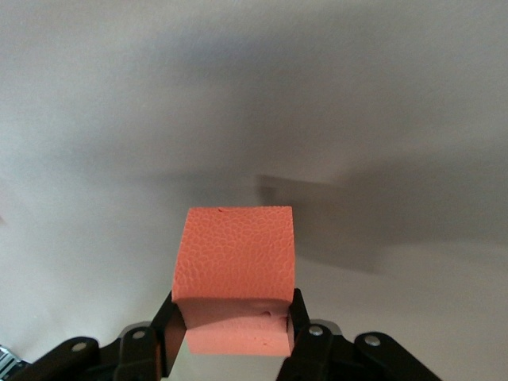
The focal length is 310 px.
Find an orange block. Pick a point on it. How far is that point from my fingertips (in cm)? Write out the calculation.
Where the fingertips would meet: pixel (235, 303), depth ≈ 16.4 cm
Orange block: pixel (233, 262), depth ≈ 15.0 cm
Forward = object depth - fingertip depth = 15.0 - 16.4 = -1.4 cm
Right of the fingertips ≈ 0.0 cm
Down from the fingertips ≈ -2.5 cm
Total distance = sqrt(forward^2 + right^2 + down^2) = sqrt((-1.4)^2 + 0.0^2 + (-2.5)^2) = 2.9 cm
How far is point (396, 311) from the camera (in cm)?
25.5
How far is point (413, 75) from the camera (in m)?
0.157
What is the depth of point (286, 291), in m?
0.138
